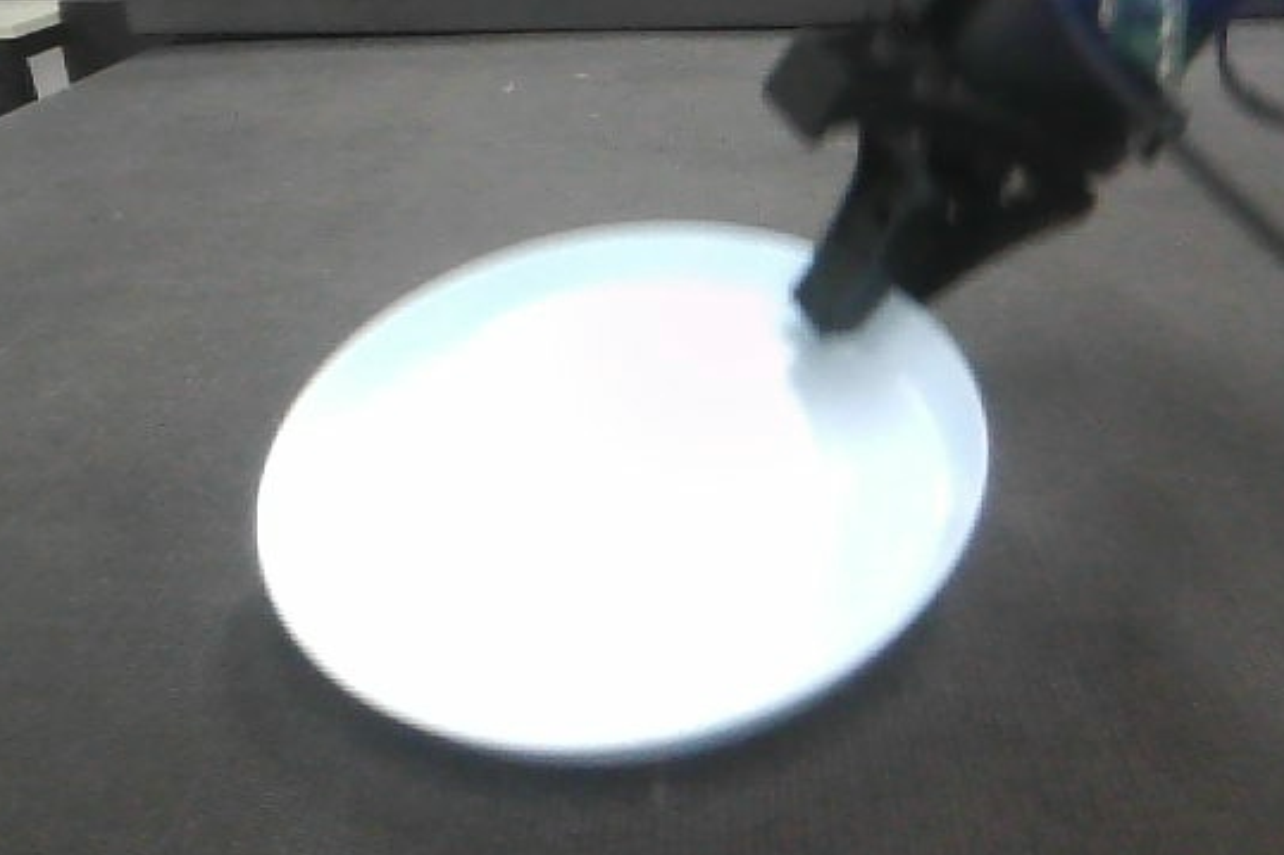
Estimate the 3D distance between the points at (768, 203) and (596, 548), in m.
0.332
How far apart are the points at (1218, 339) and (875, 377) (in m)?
0.174
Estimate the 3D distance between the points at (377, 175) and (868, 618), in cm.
46.7
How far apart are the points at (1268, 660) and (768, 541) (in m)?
0.121
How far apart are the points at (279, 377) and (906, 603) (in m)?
0.249
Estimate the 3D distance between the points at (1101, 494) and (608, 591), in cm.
15.4
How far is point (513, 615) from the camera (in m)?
0.282
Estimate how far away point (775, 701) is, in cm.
25.6
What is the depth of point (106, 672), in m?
0.277
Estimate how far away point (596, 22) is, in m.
1.022
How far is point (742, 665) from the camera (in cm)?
26.5
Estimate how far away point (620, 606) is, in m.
0.282
